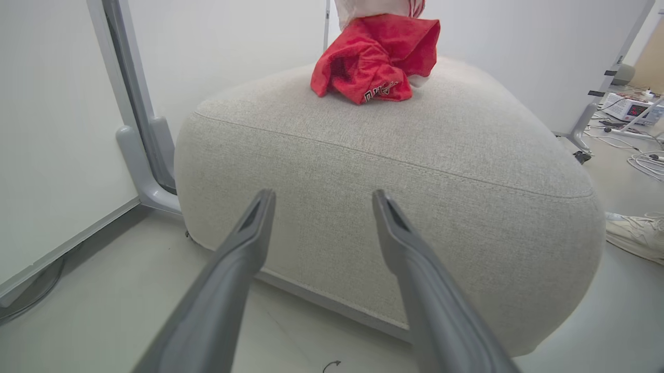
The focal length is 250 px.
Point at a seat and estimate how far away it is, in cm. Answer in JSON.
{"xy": [389, 170], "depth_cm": 26.3}
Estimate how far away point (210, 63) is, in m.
0.685
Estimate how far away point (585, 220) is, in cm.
22.9
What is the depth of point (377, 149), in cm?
27.2
